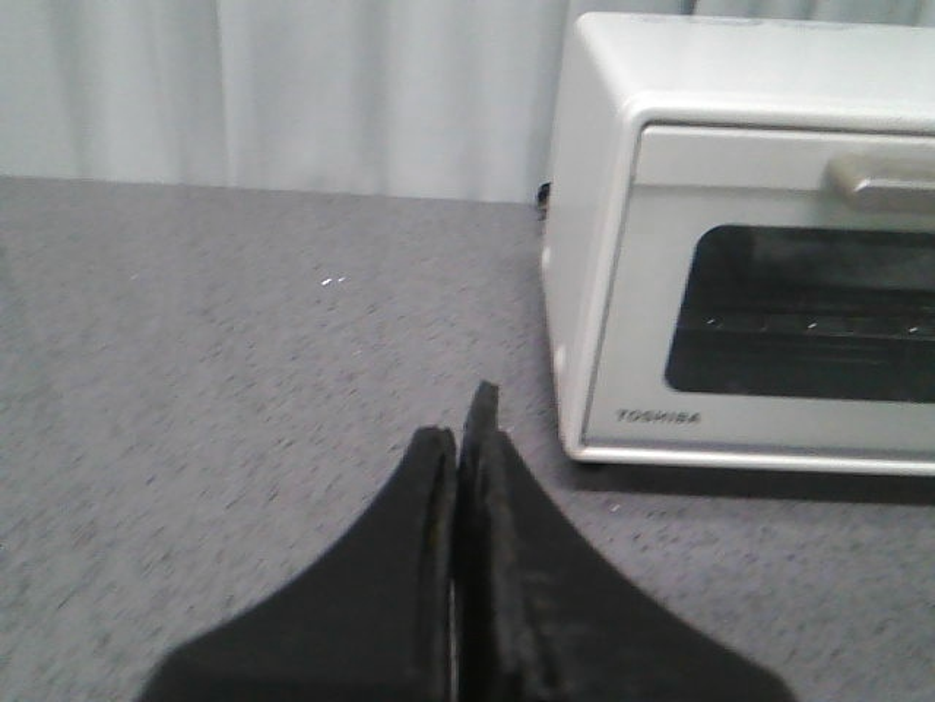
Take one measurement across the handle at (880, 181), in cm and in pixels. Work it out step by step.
Actual span ≈ 2.0 cm
Edges: (879, 210), (882, 159)
Apparent span = √((882 − 879)² + (210 − 159)²) = 51 px
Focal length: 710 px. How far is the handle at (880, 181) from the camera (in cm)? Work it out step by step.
Distance = focal length × actual span / apparent span = 710 × 2.0 / 51 = 27.8 cm
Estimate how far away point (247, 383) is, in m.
0.45
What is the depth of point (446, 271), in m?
0.58
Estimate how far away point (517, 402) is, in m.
0.44
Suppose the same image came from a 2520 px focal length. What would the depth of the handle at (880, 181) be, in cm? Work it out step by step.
Distance = focal length × actual span / apparent span = 2520 × 2.0 / 51 = 98.8 cm
